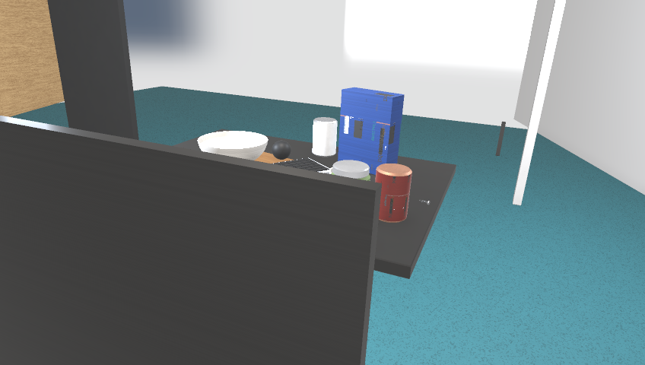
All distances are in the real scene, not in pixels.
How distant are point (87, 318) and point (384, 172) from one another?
570 millimetres

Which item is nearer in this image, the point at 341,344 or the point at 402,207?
the point at 341,344

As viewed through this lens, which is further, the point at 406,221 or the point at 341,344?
the point at 406,221

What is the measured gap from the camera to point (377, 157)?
1176mm

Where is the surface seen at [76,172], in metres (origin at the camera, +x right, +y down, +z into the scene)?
(-0.297, -0.011, 0.522)

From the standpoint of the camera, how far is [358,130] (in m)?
1.19

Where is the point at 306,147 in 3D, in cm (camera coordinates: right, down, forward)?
(-5.4, -11.7, 143.0)

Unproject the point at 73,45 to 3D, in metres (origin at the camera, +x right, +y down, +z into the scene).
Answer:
(-1.341, -0.739, 2.327)

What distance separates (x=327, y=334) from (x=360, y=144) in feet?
2.64

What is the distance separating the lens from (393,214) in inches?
35.30

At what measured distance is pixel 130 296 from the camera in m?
0.56

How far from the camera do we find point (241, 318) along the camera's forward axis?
0.49 metres

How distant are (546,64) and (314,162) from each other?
6.328 feet

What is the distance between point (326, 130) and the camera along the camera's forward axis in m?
1.30

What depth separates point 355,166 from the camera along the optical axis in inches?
30.44

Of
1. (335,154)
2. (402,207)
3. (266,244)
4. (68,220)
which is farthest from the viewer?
(335,154)

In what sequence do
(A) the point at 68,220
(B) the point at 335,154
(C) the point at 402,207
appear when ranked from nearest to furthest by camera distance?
(A) the point at 68,220 < (C) the point at 402,207 < (B) the point at 335,154

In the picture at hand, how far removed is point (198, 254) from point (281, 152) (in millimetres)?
786

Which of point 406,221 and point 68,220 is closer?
point 68,220

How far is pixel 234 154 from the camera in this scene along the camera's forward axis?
3.768 feet

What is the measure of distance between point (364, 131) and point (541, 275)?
135.1 centimetres

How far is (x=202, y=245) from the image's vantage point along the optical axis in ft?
1.56

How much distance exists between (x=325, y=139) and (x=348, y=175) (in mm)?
572
